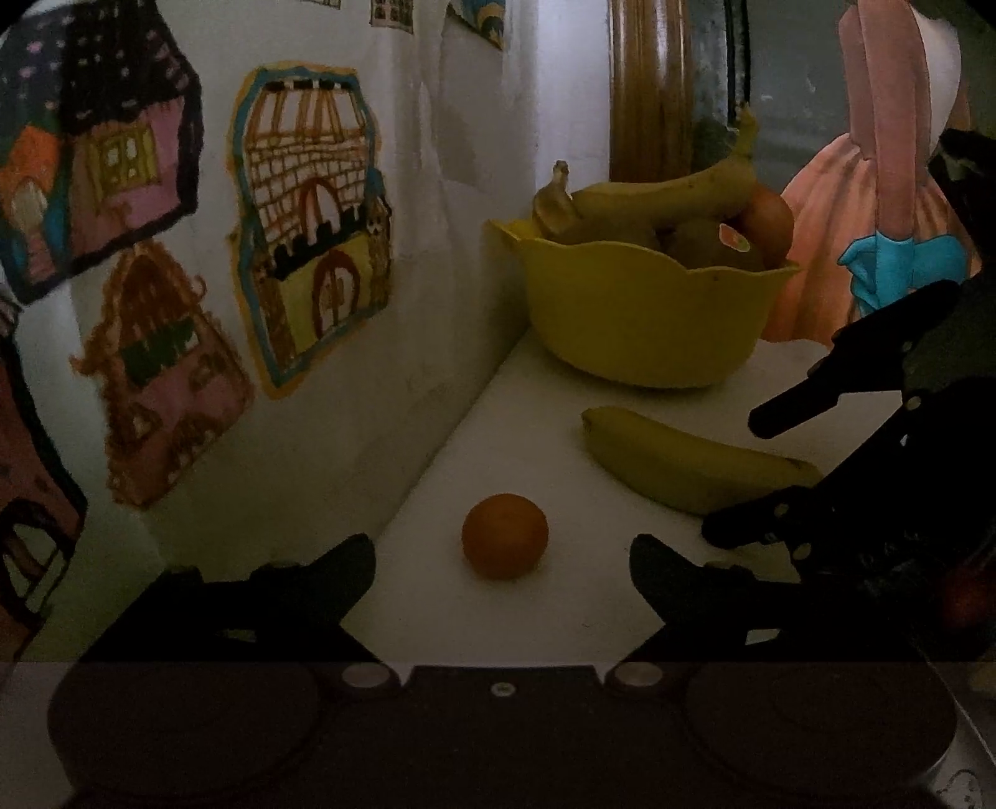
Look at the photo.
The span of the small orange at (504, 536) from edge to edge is 3 cm.
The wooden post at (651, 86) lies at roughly 31 cm from the camera.
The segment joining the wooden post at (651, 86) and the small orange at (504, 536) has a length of 38 cm.
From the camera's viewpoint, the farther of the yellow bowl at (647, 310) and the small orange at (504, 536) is the yellow bowl.
